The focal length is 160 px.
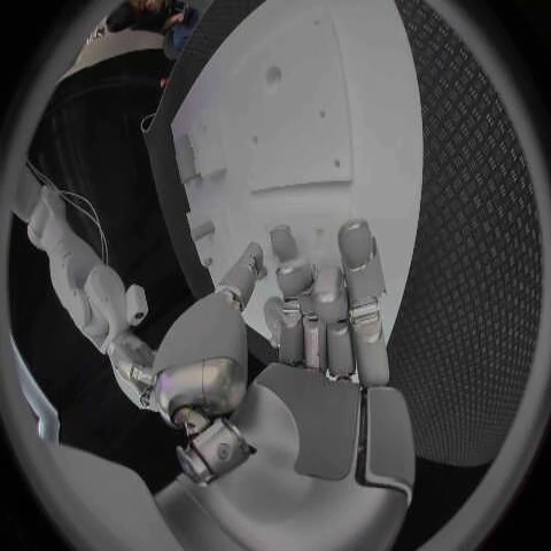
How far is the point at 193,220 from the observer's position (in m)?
0.276

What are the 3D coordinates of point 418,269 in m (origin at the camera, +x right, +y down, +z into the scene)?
(0.109, -0.004, 0.093)

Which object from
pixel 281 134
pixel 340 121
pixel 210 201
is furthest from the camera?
pixel 210 201

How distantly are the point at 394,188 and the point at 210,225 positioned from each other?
0.752 feet

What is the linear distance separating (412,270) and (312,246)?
87mm

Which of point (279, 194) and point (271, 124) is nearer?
point (271, 124)

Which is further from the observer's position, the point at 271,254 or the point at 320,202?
the point at 271,254

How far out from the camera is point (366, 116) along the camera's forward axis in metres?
0.074

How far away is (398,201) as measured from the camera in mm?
85

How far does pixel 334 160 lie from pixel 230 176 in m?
0.132

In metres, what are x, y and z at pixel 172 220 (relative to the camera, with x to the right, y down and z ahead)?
(-0.353, -0.146, 0.436)

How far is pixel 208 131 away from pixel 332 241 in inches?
6.94

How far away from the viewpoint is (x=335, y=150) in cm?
9.3

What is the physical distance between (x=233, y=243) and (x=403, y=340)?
23.8 centimetres

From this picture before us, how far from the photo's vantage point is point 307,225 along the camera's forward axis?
0.439ft

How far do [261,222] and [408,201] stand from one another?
0.466ft

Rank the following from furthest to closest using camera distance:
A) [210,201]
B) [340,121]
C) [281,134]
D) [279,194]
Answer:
[210,201] → [279,194] → [281,134] → [340,121]

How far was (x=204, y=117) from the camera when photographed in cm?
13.8

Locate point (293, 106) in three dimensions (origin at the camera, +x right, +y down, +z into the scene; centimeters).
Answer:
(1.1, -10.7, 9.5)

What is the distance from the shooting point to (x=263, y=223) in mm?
170

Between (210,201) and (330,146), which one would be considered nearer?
(330,146)

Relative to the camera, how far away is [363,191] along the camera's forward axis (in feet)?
0.323

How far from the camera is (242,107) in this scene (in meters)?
0.120
